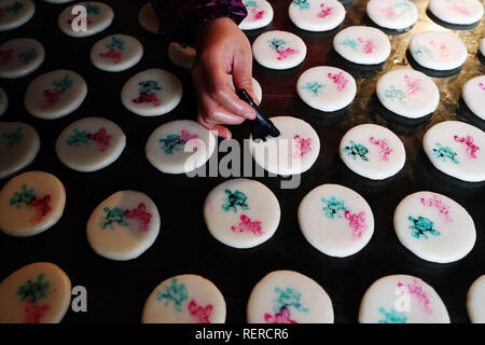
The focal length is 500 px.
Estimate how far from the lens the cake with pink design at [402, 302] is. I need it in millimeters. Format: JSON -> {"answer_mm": 472}
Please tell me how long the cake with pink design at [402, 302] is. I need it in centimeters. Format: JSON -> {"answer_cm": 8.0}
